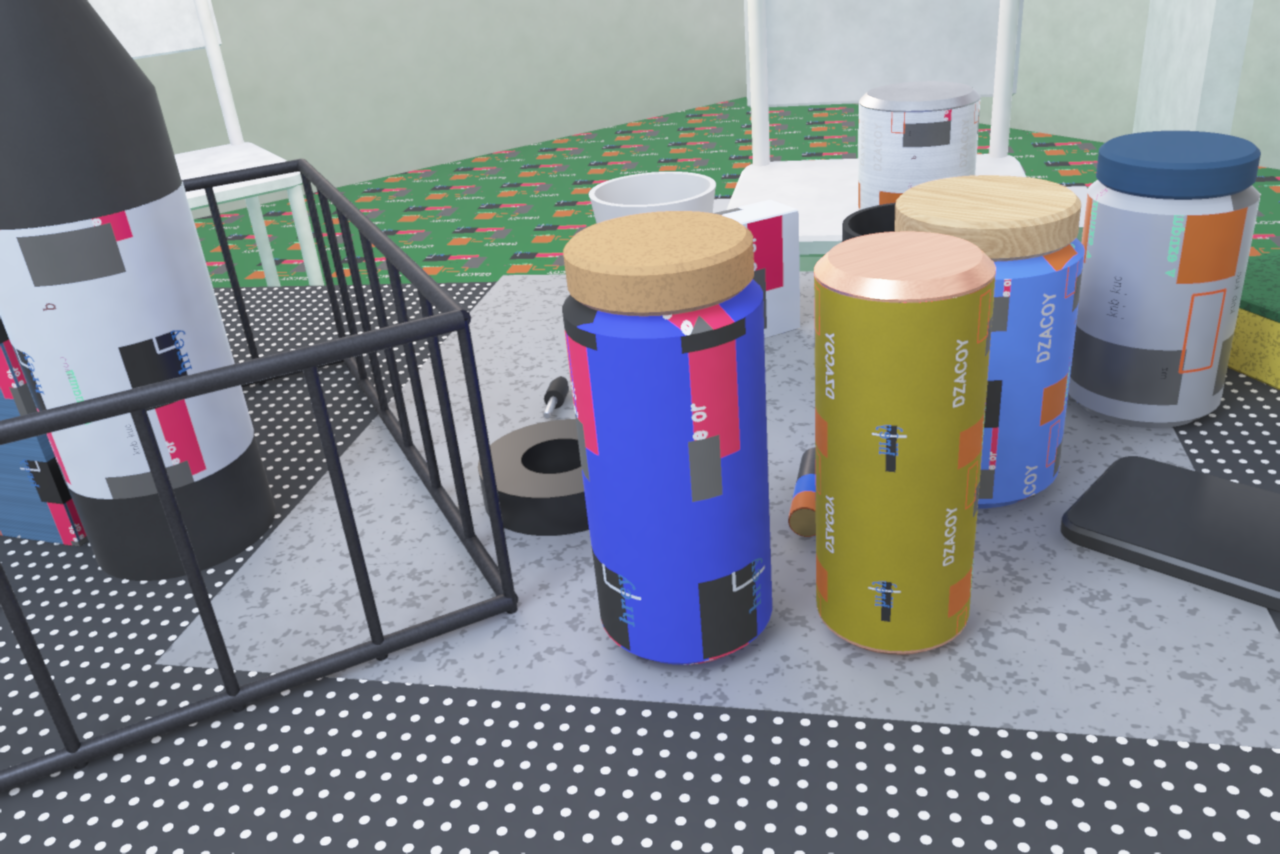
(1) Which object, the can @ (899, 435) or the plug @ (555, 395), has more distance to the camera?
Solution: The plug is the farther one.
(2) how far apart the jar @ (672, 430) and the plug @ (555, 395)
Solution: Estimated: 23.7 cm.
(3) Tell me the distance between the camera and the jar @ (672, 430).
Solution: It's 31.1 cm away.
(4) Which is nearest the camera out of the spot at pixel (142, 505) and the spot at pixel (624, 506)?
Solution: The spot at pixel (624, 506) is closer.
